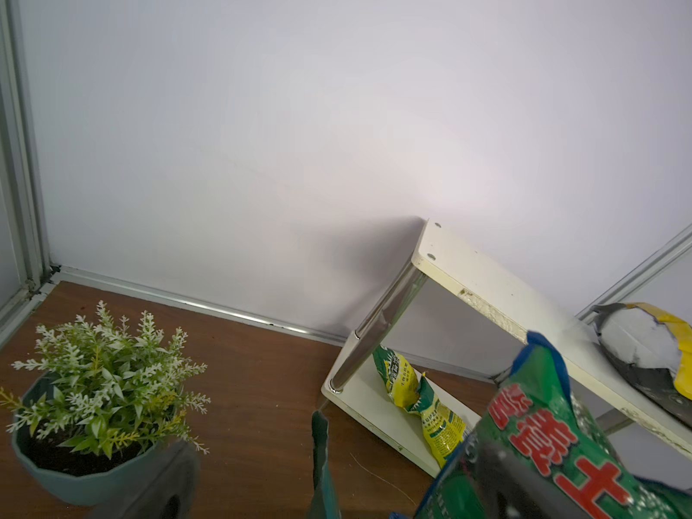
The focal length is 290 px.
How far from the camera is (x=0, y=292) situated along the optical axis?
407 millimetres

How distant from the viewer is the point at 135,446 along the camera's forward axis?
27.2cm

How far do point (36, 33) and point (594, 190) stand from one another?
34.23 inches

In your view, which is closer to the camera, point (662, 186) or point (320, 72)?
point (320, 72)

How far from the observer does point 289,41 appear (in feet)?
1.280

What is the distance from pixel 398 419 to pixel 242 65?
58.5cm

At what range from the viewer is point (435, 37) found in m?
0.413

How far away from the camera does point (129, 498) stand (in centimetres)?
6.0

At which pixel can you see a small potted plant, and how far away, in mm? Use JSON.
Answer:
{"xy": [106, 395], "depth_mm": 237}

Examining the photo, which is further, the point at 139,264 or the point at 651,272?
the point at 651,272

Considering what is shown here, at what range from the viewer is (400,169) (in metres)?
0.500

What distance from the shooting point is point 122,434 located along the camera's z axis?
243mm

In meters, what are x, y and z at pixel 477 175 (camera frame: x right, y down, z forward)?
(0.226, -0.133, 0.527)

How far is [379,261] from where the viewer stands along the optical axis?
59.5 cm

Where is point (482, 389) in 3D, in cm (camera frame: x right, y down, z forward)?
(38.3, 34.7, 82.7)

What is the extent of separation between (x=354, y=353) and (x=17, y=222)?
0.542 meters

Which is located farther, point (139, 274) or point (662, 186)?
point (662, 186)

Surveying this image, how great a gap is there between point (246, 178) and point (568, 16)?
1.617 feet
